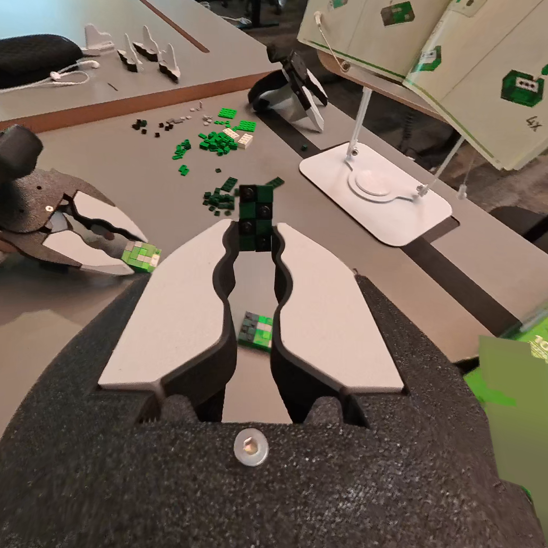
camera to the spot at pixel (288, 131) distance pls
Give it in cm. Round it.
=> 56
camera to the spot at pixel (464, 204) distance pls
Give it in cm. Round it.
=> 50
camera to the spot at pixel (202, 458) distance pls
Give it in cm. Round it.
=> 5
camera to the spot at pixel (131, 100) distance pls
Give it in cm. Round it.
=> 52
